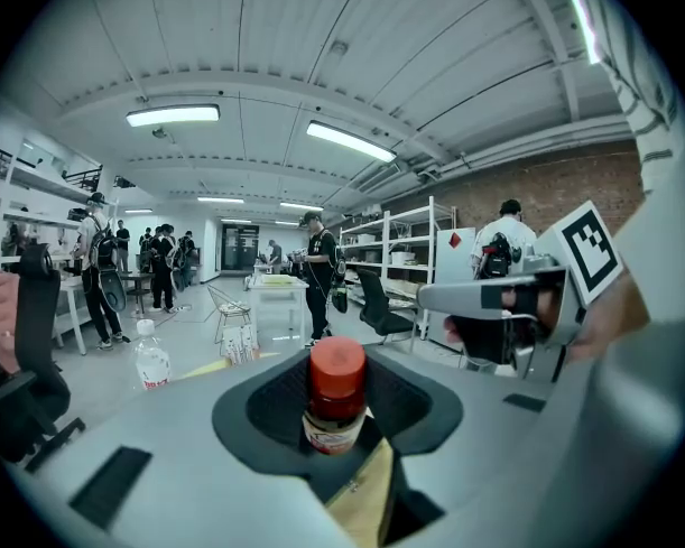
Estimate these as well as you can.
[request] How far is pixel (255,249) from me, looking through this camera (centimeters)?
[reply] Somewhere near 506.1 cm.
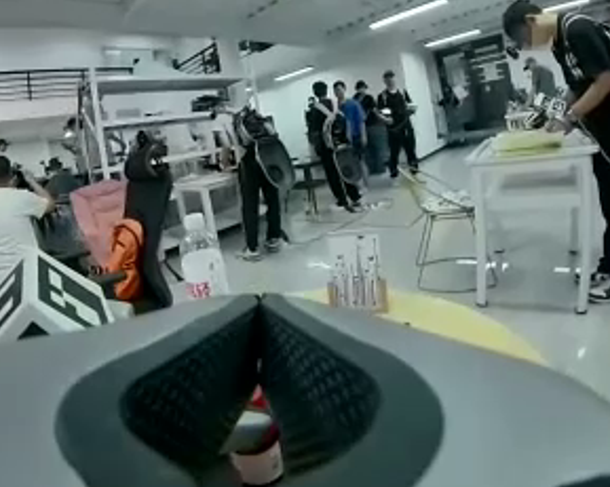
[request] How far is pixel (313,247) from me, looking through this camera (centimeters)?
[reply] Somewhere near 286.3 cm.
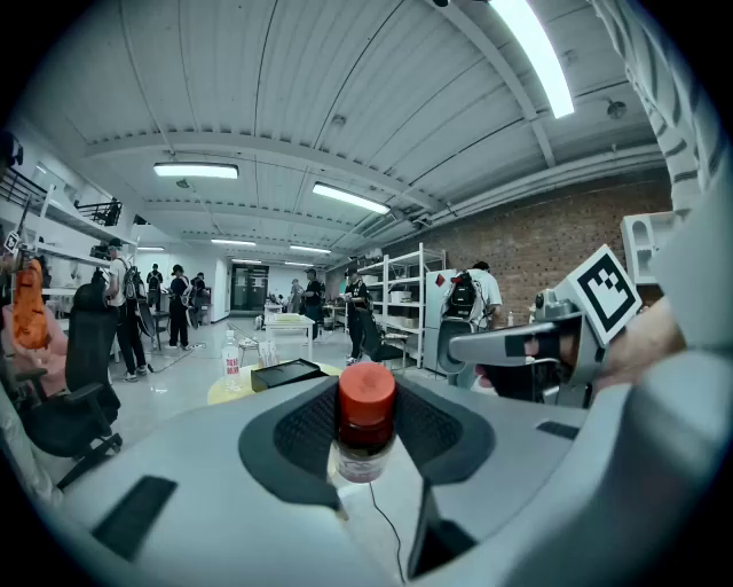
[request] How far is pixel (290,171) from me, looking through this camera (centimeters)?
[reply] Somewhere near 209.0 cm.
